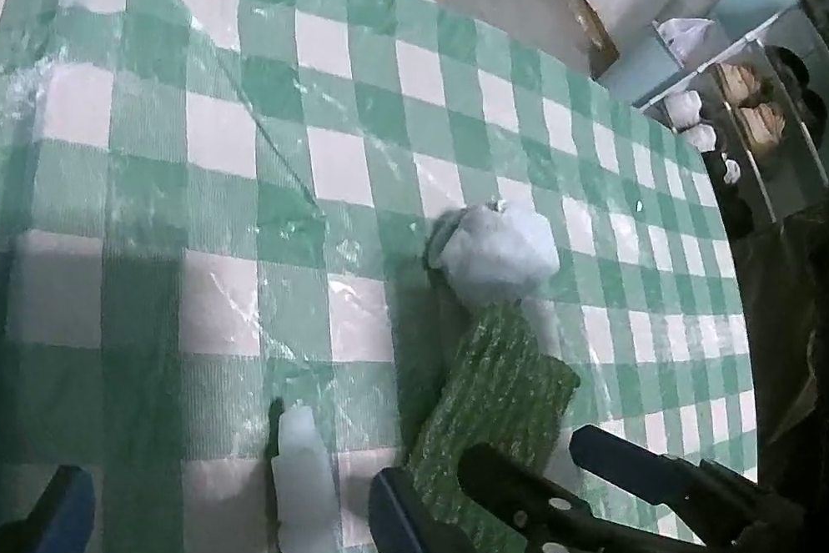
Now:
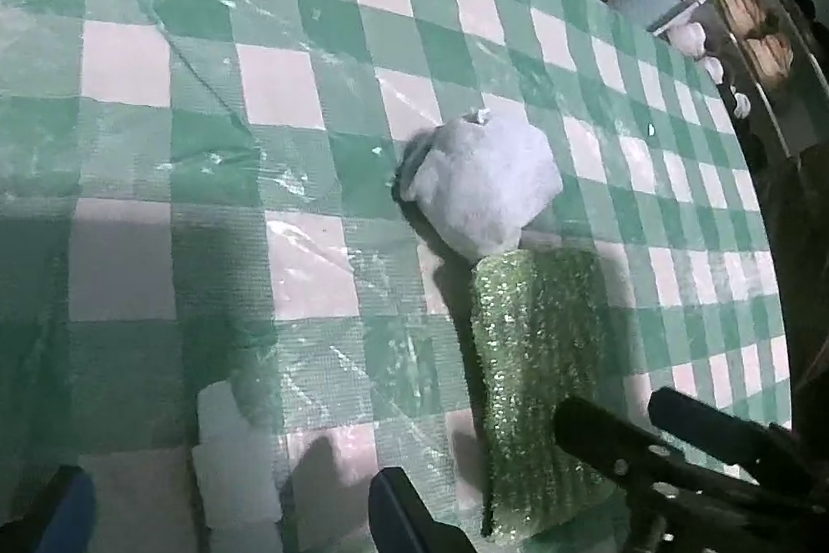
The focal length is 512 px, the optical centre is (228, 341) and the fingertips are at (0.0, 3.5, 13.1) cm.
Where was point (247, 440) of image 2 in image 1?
[316, 454]
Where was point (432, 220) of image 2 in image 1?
[454, 287]
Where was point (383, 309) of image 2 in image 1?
[412, 358]
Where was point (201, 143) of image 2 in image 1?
[280, 211]
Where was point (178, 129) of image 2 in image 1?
[262, 199]
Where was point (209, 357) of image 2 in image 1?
[282, 388]
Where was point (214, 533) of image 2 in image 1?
[283, 528]
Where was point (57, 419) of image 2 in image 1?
[167, 431]
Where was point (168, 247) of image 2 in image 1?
[255, 297]
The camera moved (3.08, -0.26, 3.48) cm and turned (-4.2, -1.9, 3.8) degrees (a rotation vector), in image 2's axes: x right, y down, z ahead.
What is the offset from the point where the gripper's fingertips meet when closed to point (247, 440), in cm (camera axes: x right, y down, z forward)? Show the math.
Match in image 1: (316, 454)
Lens distortion: small
Corrected for the turn = (316, 454) rotated by (4.2, 1.9, -3.8) degrees = (338, 409)
Shift in x = 338 − 247 = 91 px
Pixels from centre = 338 − 228 = 110 px
Depth = (focal length × move right − pixels from centre × move ahead) ÷ shift = (512 × 3.08 − 110 × 3.48) ÷ 91 = (1576.96 − 382.8) ÷ 91 = 1194.16 ÷ 91 = 13.1 cm
Right of the camera = (x − centre x) × depth ÷ focal length = (247 − 228) × 13.1 ÷ 512 = 0.5 cm
Down from the camera = (y − centre y) × depth ÷ focal length = (440 − 341) × 13.1 ÷ 512 = 2.5 cm
From the fingertips = (right, down, depth) − fingertips = (0.5, 2.5, 13.1) − (0.0, 3.5, 13.1) = (0.5, -1.0, 0.0) cm
Between the fingers? yes
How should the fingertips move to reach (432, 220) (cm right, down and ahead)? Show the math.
Match in image 1: (454, 287)
Lens distortion: too large to triangulate
Depth ≈ 16.0 cm
Right of the camera ≈ 6.9 cm
Down from the camera ≈ -4.1 cm
From the fingertips = (right, down, depth) − fingertips = (6.9, -4.1, 16.0) − (0.0, 3.5, 13.1) = (6.9, -7.6, 2.9) cm
Between the fingers? no
